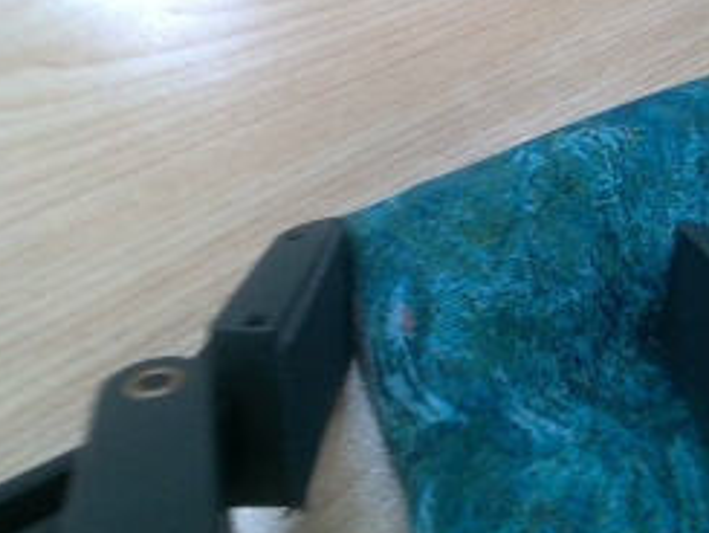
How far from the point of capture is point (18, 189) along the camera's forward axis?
129 mm

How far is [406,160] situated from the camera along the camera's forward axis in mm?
124

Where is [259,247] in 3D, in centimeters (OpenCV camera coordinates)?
(-1.7, -0.4, 11.8)

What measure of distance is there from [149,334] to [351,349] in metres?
0.04

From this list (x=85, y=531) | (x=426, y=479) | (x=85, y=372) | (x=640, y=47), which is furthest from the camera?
(x=640, y=47)

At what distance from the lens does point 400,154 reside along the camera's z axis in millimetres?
125

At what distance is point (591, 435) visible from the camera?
0.08 m

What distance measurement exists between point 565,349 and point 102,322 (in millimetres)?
77

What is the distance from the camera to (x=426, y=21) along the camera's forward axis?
142mm

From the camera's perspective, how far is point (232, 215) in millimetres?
122

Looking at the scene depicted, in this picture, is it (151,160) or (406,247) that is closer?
(406,247)

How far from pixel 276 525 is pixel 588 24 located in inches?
4.83

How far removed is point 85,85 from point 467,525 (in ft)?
0.39

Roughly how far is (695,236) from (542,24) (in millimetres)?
77

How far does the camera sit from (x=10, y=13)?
0.507 feet

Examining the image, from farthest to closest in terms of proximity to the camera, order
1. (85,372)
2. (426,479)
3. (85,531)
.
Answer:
(85,372), (426,479), (85,531)

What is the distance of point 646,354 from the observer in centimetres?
8.7

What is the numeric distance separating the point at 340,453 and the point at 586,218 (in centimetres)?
4.9

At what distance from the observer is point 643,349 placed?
87 mm

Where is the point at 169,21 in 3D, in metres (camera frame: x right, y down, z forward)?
(-0.042, -0.056, 0.149)

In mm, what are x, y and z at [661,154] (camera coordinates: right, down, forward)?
(48, -17, 91)

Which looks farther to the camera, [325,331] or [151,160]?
[151,160]
